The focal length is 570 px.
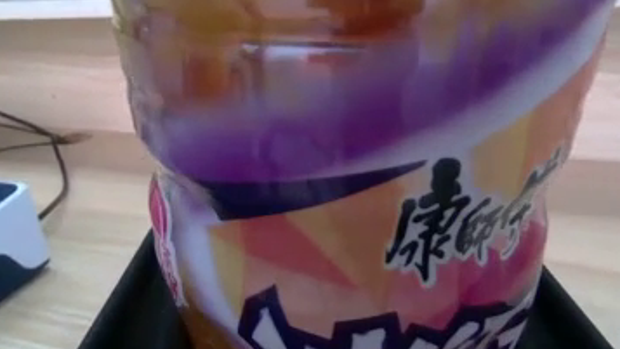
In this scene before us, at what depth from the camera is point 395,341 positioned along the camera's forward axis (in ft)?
0.25

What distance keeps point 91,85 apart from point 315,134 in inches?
30.28

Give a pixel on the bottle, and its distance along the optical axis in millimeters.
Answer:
(358, 207), 68 millimeters

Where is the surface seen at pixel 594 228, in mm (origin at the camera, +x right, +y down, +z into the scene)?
(226, 43, 463)

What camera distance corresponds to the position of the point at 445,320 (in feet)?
0.25

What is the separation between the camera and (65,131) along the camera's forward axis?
794mm

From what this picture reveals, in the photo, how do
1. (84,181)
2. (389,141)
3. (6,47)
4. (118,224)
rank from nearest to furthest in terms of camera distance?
(389,141), (118,224), (84,181), (6,47)

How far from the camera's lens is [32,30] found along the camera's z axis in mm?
757

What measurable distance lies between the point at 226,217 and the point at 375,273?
20 millimetres

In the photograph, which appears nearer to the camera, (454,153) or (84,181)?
(454,153)

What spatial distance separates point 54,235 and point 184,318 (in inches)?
17.87

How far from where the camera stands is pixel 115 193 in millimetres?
576

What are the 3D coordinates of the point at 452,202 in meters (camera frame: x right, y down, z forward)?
(0.017, 0.003, 0.069)

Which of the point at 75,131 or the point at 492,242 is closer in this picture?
the point at 492,242

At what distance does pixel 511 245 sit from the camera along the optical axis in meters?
0.07

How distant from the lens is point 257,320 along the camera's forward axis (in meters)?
0.08

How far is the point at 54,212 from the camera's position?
537 mm

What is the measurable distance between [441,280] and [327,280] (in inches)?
0.58
